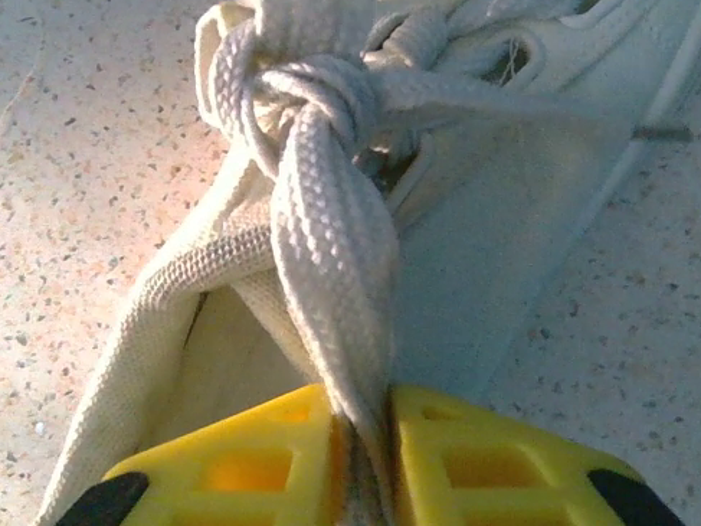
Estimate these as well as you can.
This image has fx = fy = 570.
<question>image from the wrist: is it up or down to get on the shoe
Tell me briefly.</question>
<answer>Up in the wrist-cam view.</answer>
